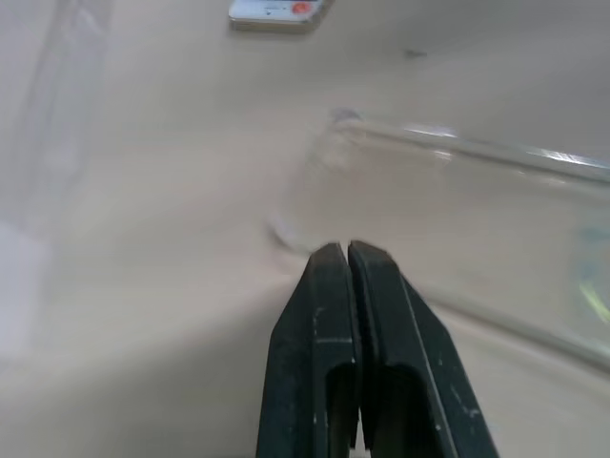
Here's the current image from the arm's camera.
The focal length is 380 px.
Q1. Work out how far the spot at (559, 340) is from the camera's viewpoint.
A: 172 millimetres
B: 96 millimetres
A1. B: 96 millimetres

Q2. The spot at (311, 326) is it farther from camera than the spot at (231, 14)?
A: No
B: Yes
A2. A: No

Q3. In this photo, does the spot at (435, 328) lie less than 100 millimetres from the point the shot was taken from?
A: Yes
B: No
A3. A: Yes

Q4. Which of these two is further from the camera: the spot at (292, 237), the spot at (502, 303)?
A: the spot at (502, 303)
B: the spot at (292, 237)
A4. B: the spot at (292, 237)

Q5. Report the depth value at the spot at (329, 153).
A: 90 millimetres
B: 58 millimetres
C: 141 millimetres
D: 220 millimetres
A5. C: 141 millimetres

